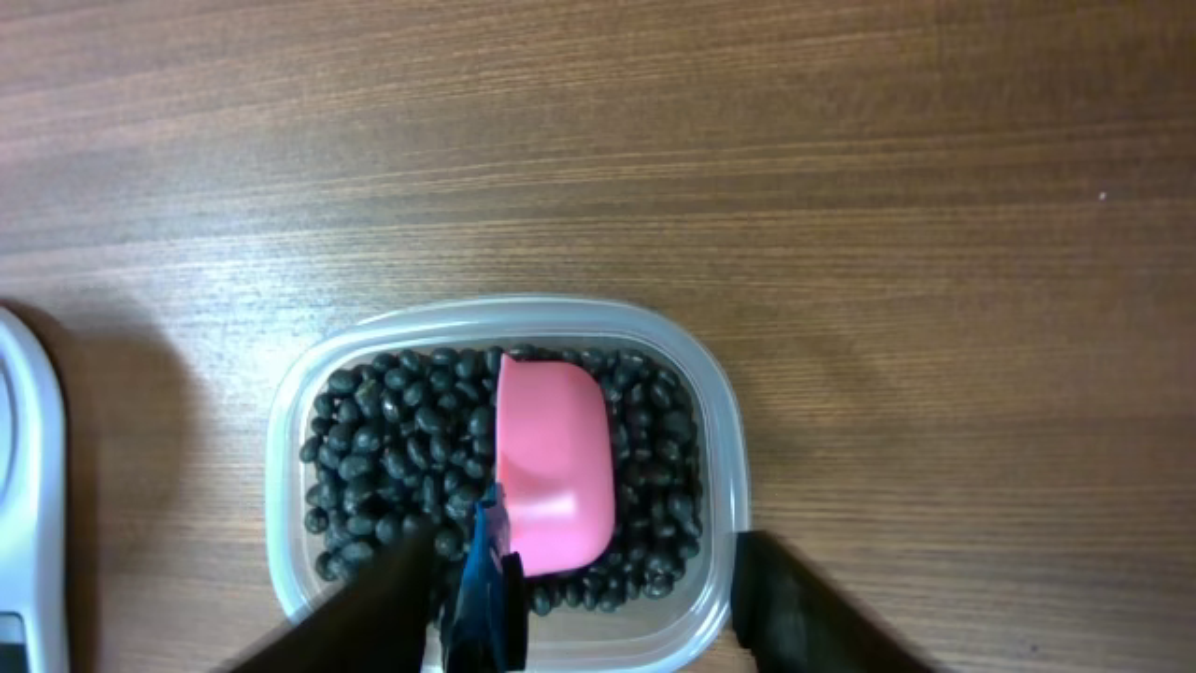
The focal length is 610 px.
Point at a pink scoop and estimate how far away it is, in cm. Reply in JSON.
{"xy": [554, 432], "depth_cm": 18.9}
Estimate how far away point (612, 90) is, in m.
0.27
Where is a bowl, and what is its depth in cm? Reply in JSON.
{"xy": [641, 638], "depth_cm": 18.8}
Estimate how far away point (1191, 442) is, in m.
0.22
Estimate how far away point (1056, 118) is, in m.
0.23
